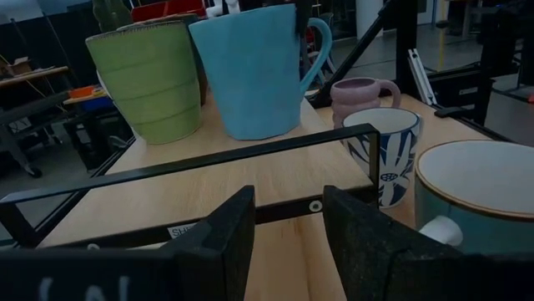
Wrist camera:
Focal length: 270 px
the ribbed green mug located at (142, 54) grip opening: 79 millimeters.
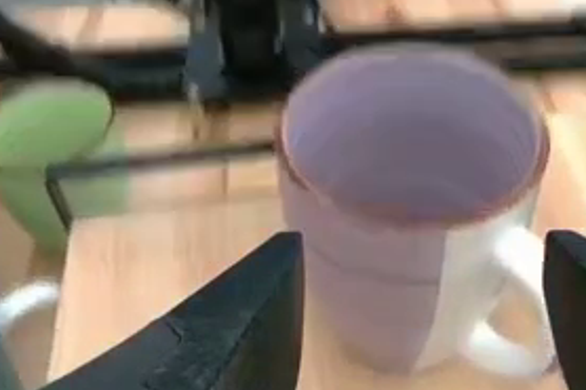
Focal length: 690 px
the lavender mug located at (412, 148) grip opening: 75 millimeters.
